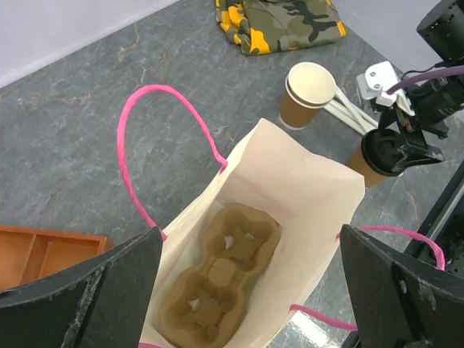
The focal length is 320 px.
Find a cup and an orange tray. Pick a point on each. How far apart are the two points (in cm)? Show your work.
Cup: at (310, 84), depth ≈ 54.4 cm
Orange tray: at (26, 254), depth ≈ 44.3 cm
Difference in the image plane ≈ 50.2 cm
Depth difference = 54.4 − 44.3 = 10.1 cm
Straight-line distance = √(difference in the image plane² + depth difference²) = √(50.2² + 10.1²) = 51.2 cm
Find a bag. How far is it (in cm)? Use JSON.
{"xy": [310, 192], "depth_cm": 35.6}
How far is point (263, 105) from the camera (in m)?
0.637
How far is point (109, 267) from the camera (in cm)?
9.6
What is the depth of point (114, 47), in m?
0.614
